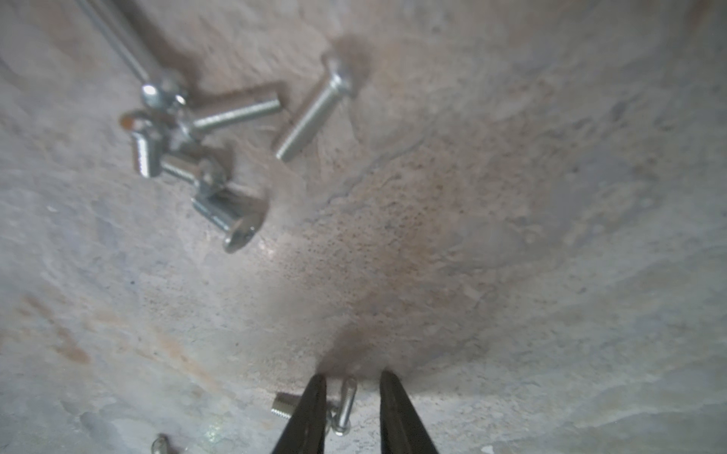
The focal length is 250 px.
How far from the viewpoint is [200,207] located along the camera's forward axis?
0.065 metres

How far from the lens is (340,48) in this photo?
0.054 m

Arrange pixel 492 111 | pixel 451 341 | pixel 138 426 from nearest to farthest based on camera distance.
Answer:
pixel 492 111, pixel 451 341, pixel 138 426

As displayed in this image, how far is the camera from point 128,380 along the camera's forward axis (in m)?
0.102

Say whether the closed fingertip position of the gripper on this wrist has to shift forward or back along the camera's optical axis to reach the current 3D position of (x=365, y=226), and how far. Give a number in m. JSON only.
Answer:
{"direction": "back", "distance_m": 0.025}

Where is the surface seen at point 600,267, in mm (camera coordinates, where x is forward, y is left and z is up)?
(73, -71, -7)

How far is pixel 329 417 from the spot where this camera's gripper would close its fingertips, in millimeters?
22

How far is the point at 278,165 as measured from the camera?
65 mm

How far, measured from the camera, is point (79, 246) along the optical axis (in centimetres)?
7.7

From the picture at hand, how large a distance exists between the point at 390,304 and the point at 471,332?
29 mm

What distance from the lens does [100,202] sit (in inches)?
2.79

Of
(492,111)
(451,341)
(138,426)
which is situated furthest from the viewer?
(138,426)

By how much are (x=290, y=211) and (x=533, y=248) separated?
2.68 inches

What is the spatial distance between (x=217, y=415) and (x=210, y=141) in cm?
10.6

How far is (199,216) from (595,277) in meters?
0.115

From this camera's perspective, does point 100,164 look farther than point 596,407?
No

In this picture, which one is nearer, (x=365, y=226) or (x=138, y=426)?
(x=365, y=226)

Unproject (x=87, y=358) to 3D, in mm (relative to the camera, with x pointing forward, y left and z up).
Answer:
(98, 102, -42)

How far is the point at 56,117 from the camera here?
6.2 cm

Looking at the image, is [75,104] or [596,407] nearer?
[75,104]

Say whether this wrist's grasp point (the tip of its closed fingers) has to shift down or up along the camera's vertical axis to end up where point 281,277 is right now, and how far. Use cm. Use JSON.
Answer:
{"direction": "up", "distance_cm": 4.0}

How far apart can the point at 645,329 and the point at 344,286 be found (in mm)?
97

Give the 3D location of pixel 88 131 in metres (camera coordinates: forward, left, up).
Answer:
(0.063, 0.065, 0.025)

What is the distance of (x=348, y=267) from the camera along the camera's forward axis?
0.249ft

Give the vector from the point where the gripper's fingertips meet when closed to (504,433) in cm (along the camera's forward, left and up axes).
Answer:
(1.1, -6.3, -2.4)

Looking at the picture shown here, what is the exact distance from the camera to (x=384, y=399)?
0.082 meters

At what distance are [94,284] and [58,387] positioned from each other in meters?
0.063
